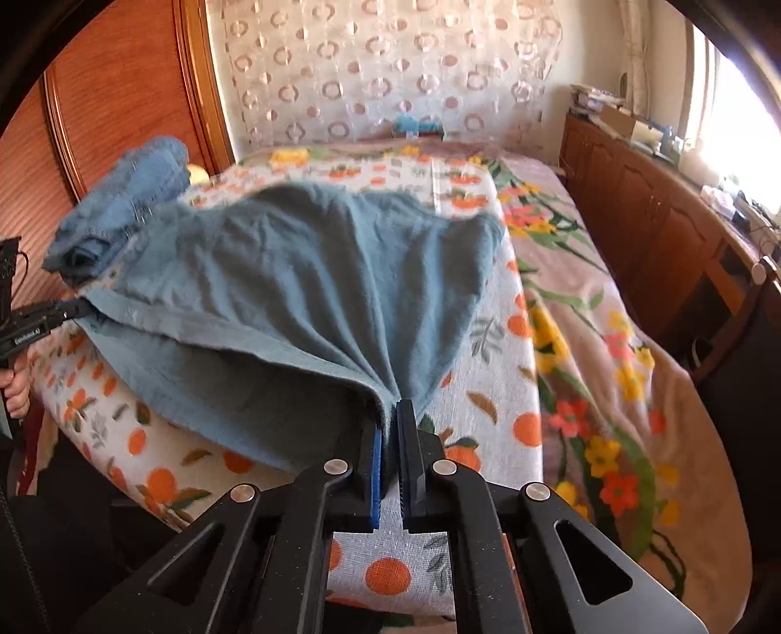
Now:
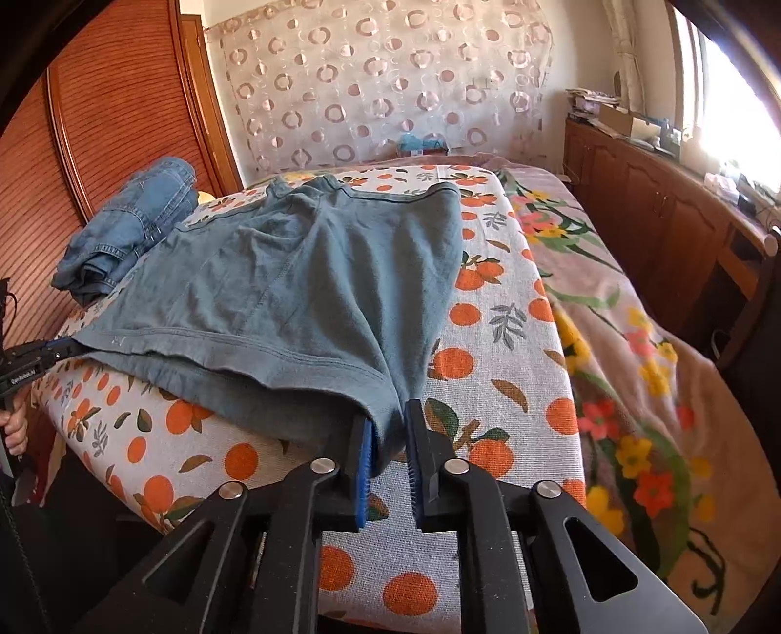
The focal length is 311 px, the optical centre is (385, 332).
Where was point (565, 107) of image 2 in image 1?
[567, 102]
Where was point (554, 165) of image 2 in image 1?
[550, 157]
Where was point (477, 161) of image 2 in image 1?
[473, 148]
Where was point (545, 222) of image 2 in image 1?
[536, 216]
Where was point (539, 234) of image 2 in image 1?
[528, 228]
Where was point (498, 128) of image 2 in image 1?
[497, 116]
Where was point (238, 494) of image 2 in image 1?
on the gripper
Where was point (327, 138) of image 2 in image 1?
[322, 114]
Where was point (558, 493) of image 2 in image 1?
on the gripper
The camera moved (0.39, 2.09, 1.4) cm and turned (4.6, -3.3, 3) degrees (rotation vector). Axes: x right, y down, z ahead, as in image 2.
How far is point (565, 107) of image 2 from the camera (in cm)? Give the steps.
Same point in image 1: (567, 102)
Lens distortion: too large to triangulate
Depth by eye ≈ 142.3 cm
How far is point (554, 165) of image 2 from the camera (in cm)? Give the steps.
Same point in image 1: (550, 157)
Lens distortion: too large to triangulate
Depth by eye ≈ 174.1 cm
